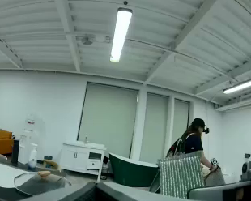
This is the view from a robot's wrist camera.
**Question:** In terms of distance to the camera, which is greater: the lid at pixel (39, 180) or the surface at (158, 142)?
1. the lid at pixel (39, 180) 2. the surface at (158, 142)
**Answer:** 2.

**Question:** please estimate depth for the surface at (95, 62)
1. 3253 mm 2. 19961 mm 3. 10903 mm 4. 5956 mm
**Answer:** 1.

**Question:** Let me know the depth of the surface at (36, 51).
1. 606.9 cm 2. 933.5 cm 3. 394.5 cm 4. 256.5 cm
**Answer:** 4.

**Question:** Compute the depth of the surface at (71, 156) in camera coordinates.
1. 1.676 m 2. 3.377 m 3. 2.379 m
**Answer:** 3.

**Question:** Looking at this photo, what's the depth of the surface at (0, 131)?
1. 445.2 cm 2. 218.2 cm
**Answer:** 2.

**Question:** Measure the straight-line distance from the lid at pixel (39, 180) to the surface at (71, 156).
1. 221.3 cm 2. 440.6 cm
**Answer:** 1.

